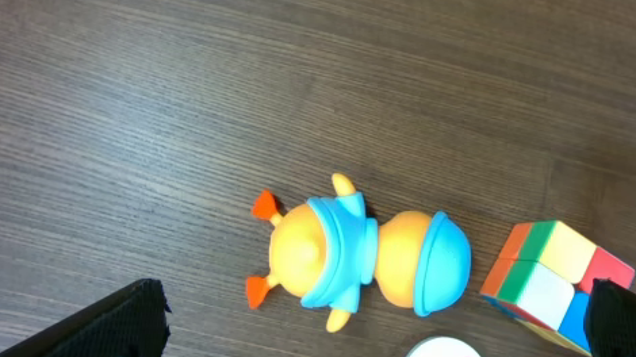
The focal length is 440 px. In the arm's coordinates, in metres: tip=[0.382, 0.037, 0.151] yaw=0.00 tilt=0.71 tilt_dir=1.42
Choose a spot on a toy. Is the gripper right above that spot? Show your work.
Toy: pixel (333, 252)
Going straight down, the gripper lands at: (342, 275)
Error right in the image: about -0.005 m
Error up in the image: about 0.011 m
Image right, in the arm's axes = (cos(yaw), sin(yaw)) = (cos(0.00), sin(0.00)) = (1.000, 0.000)
Image up, in the arm's axes = (-sin(yaw), cos(yaw)) = (0.000, 1.000)
Move = error right * image right + error up * image up = -0.005 * (1.000, 0.000) + 0.011 * (0.000, 1.000) = (-0.005, 0.011) m
Goal = tip + move = (0.382, 0.037) + (-0.005, 0.011) = (0.377, 0.048) m
Distance to move = sqrt((-0.005)^2 + 0.011^2) = 0.012 m
Lined up (within 0.02 m)? 0.012 < 0.02, so yes
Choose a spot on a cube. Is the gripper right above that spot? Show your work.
Cube: pixel (608, 268)
Going straight down, the gripper lands at: (342, 275)
Error right in the image: about 0.136 m
Error up in the image: about 0.004 m
Image right, in the arm's axes = (cos(yaw), sin(yaw)) = (cos(0.00), sin(0.00)) = (1.000, 0.000)
Image up, in the arm's axes = (-sin(yaw), cos(yaw)) = (0.000, 1.000)
Move = error right * image right + error up * image up = 0.136 * (1.000, 0.000) + 0.004 * (0.000, 1.000) = (0.136, 0.004) m
Goal = tip + move = (0.382, 0.037) + (0.136, 0.004) = (0.518, 0.041) m
Distance to move = sqrt(0.136^2 + 0.004^2) = 0.136 m
Lined up (within 0.02 m)? 0.136 >= 0.02, so no
